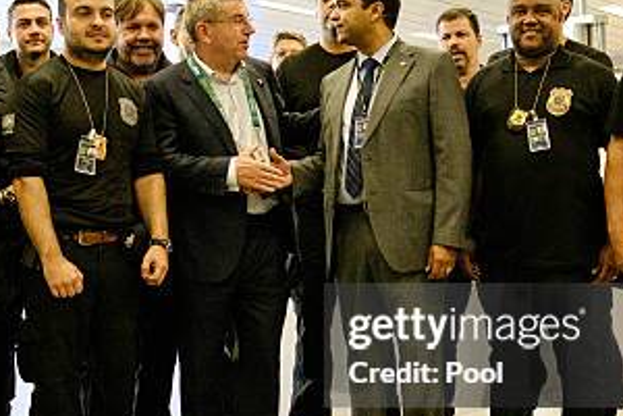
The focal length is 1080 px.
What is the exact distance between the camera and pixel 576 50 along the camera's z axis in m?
3.81

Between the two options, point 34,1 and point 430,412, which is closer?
point 430,412

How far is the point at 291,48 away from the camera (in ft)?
17.3

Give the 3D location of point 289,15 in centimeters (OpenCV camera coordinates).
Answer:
(-28, -243, 1364)

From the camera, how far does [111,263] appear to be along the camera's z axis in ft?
10.2

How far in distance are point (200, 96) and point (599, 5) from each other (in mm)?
10752

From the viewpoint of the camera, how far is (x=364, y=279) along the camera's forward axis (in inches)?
135

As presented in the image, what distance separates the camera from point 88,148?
3.08m

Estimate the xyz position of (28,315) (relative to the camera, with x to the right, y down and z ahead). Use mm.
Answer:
(-815, 308, 3035)

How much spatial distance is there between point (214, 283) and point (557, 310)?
1079 mm

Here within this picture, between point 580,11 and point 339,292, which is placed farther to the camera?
point 580,11

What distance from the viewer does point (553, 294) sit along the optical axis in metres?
3.45

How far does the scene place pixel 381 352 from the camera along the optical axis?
3405 mm

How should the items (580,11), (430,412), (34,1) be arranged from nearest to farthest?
1. (430,412)
2. (34,1)
3. (580,11)

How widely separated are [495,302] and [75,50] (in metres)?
1.56

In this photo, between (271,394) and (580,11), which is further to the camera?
(580,11)

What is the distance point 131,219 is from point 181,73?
54cm

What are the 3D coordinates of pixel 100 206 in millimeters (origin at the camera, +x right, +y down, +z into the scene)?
(-618, -3, 3112)

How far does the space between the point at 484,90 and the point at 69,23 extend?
138 cm

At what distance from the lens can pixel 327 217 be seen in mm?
3552

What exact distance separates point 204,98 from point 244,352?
0.82 meters

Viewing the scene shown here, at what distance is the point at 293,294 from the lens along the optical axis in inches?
172

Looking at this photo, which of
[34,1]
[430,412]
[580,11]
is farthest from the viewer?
[580,11]
